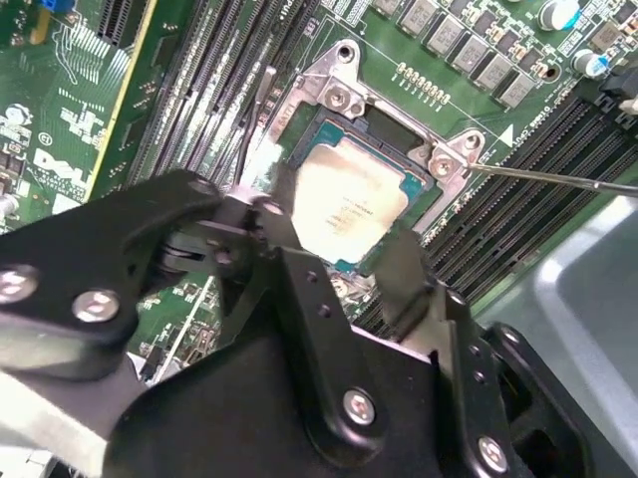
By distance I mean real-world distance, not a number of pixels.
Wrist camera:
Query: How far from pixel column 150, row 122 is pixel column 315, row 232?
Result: 7.6 centimeters
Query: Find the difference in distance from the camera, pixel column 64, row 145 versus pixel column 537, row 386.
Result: 6.1 centimeters
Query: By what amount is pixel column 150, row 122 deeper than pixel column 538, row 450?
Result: 6.1 centimeters
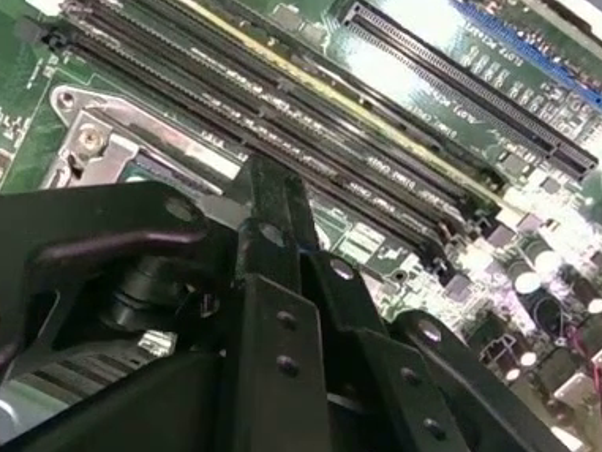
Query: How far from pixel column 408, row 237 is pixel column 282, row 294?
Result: 12.3 centimeters
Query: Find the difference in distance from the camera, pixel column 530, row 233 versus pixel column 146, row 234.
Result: 12.3 centimeters
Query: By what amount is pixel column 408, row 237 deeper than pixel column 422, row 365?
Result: 11.5 centimeters
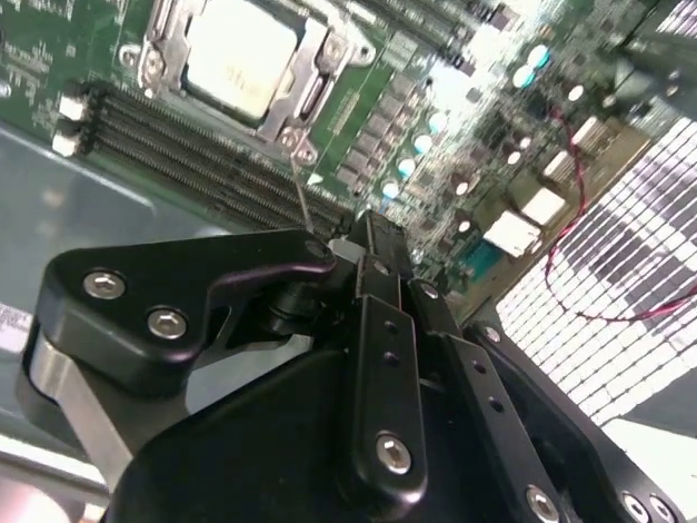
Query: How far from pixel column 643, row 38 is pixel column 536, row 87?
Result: 4.4 centimeters
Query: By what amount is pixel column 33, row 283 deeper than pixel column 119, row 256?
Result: 9.4 centimeters
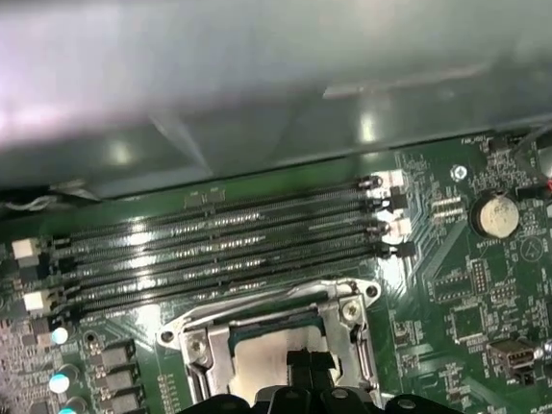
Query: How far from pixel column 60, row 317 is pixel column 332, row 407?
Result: 11.4 centimeters
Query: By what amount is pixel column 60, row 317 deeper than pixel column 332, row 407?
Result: 4.9 centimeters
